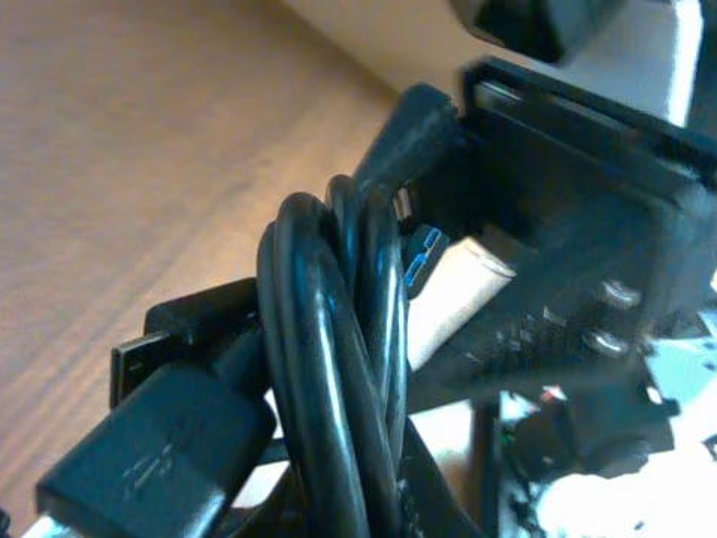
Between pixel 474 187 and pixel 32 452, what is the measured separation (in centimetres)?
27.6

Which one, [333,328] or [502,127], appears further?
[502,127]

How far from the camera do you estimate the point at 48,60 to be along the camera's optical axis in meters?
0.44

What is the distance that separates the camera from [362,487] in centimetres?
6.5

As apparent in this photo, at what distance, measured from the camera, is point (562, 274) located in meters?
0.11

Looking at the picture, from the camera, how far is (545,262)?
116 millimetres

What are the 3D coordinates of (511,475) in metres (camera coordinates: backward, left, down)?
(-0.433, -0.139, 0.187)

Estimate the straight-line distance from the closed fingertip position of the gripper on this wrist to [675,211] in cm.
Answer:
8.4

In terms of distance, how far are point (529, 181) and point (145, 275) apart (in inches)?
12.17

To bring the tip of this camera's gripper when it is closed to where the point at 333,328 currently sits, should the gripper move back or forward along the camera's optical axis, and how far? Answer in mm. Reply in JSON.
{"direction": "back", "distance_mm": 21}

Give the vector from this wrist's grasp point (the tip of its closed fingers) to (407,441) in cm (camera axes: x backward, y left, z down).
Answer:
(1.6, -0.6, -0.5)

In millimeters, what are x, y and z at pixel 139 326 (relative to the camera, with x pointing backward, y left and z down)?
(-347, 154, 41)

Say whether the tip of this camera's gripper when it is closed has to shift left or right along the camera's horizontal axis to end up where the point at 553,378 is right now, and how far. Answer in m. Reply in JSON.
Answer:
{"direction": "right", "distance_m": 0.053}

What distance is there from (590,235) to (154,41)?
0.56 m

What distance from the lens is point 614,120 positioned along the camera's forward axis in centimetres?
13.2

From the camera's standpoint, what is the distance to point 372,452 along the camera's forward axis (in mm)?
67

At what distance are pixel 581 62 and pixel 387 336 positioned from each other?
0.350 feet

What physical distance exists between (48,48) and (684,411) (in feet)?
1.99

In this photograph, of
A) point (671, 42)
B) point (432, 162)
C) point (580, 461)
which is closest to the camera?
point (671, 42)

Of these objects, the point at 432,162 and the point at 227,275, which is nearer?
the point at 432,162

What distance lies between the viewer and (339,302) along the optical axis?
0.251 ft

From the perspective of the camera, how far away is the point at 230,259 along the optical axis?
42.5 cm

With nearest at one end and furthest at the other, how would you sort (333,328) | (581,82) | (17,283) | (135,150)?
(333,328) → (581,82) → (17,283) → (135,150)

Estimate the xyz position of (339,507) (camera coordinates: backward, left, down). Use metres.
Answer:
(-0.060, 0.002, 0.030)

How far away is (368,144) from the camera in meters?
0.67

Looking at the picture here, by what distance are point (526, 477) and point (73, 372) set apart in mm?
378

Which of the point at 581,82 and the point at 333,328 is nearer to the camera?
the point at 333,328
